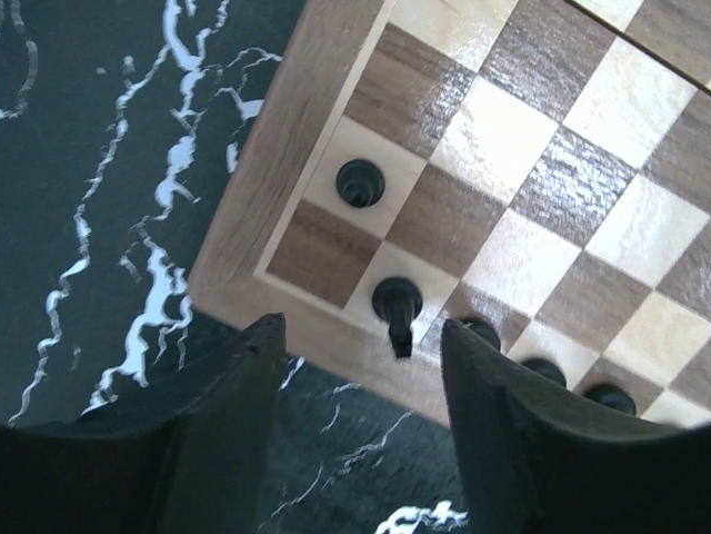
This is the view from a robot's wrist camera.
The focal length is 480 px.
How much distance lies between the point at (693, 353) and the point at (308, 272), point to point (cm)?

approx. 14.4 cm

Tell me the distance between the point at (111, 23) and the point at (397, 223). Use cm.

approx. 12.1 cm

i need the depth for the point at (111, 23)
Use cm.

approx. 16.8 cm

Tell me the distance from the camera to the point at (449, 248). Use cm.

approx. 16.2 cm

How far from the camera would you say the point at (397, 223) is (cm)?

approx. 16.0 cm

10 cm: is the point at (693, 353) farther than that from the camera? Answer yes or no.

yes

